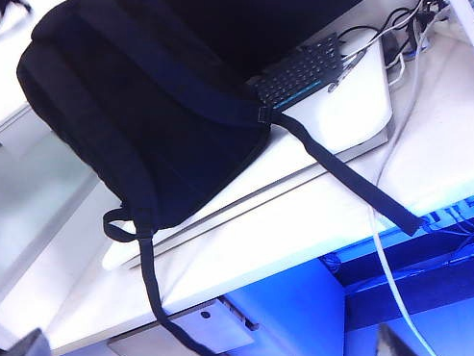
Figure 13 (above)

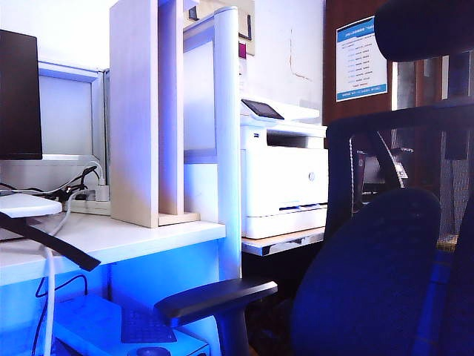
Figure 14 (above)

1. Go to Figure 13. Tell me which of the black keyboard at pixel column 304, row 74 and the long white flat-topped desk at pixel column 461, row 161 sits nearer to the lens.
The long white flat-topped desk
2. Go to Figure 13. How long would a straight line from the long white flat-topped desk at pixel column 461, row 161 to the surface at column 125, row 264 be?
76.4cm
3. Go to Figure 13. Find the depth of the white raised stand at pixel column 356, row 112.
73.7cm
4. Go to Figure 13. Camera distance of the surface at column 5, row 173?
124.8cm
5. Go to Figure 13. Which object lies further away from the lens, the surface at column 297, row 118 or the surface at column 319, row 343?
The surface at column 319, row 343
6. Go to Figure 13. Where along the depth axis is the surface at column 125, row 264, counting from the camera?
104.1cm
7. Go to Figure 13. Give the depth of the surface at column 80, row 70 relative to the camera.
78.5cm
